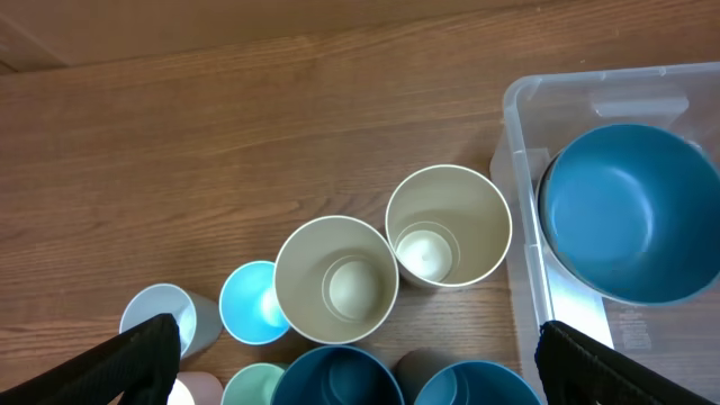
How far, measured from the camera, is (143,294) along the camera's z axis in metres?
0.355

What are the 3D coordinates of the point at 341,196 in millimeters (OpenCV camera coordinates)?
(-25, -9, 455)

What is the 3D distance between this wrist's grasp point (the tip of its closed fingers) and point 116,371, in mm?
53

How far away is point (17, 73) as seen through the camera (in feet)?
1.824

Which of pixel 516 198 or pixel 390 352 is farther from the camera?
pixel 390 352

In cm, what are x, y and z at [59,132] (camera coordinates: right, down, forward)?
(-43.5, -10.3, 51.9)

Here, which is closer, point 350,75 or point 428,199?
point 428,199

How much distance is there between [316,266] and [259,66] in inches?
13.06

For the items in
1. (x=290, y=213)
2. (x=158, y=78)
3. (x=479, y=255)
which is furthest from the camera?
(x=158, y=78)

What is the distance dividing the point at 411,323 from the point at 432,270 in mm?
63

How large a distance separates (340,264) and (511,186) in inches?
7.42

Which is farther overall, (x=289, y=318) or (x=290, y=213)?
(x=290, y=213)

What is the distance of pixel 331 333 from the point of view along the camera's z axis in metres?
0.275

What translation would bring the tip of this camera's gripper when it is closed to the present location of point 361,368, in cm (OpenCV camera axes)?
(0.1, 12.9, 26.6)

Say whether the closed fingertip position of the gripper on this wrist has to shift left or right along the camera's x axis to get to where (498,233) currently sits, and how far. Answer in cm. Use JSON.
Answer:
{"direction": "right", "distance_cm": 10.6}

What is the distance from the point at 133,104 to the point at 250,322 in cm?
37.6

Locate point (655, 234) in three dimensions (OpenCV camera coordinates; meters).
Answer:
(0.301, 0.032, 0.371)

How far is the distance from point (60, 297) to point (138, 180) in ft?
0.558

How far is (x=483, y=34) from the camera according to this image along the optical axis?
0.506 meters

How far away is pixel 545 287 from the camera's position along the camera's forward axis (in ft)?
0.919

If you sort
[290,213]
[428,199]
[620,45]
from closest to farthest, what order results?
[428,199], [290,213], [620,45]

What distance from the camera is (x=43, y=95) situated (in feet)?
1.774

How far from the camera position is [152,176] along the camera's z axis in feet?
1.595

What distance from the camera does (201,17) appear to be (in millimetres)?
484

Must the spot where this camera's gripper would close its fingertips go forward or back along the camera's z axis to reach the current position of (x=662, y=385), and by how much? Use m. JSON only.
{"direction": "back", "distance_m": 0.033}

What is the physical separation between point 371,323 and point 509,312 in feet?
0.657

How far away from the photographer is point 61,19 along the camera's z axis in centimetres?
47.0
